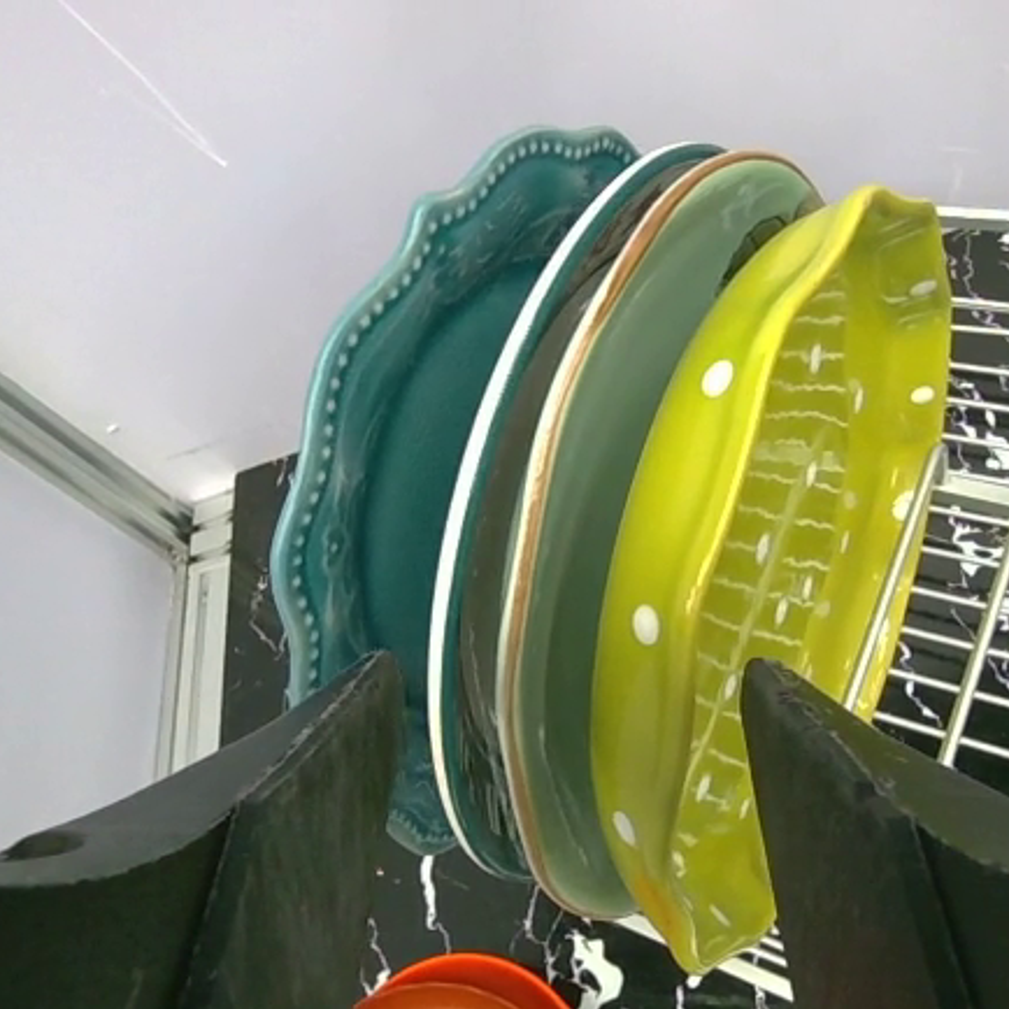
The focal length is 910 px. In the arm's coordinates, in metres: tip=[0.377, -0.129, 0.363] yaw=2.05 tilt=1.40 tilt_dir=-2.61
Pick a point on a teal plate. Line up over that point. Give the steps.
Teal plate: at (554, 847)
Going straight down, the gripper lands at: (615, 728)
Gap right in the image ≈ -0.022 m
Gap up in the image ≈ -0.014 m
Image right, in the arm's axes = (cos(yaw), sin(yaw)) = (cos(2.05), sin(2.05)) = (-0.461, 0.887)
Image up, in the arm's axes = (-sin(yaw), cos(yaw)) = (-0.887, -0.461)
Move = gap right × image right + gap up × image up = -0.022 × (-0.461, 0.887) + (-0.014) × (-0.887, -0.461) = (0.023, -0.013) m
Target = tip + move = (0.377, -0.129) + (0.023, -0.013) = (0.400, -0.142) m
Length of the move = √(0.023² + (-0.013)²) = 0.026 m
Lined up already (within 0.02 m)? 0.026 ≥ 0.02, so no
